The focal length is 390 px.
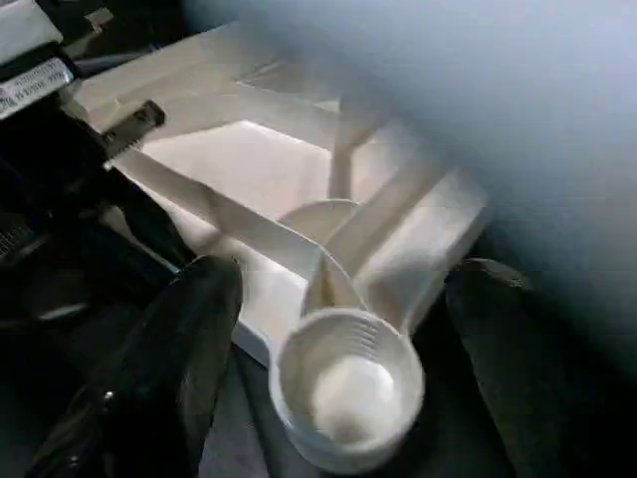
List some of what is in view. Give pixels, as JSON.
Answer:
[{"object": "corner socket", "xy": [348, 382]}]

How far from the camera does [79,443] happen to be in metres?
0.06

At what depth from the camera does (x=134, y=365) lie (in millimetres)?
64

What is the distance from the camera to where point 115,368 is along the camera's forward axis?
0.208ft

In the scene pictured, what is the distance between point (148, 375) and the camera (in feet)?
0.21

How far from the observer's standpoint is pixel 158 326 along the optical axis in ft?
0.24

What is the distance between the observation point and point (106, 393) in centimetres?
6.0

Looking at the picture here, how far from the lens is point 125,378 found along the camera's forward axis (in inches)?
2.43

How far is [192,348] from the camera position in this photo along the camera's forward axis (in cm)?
7.2
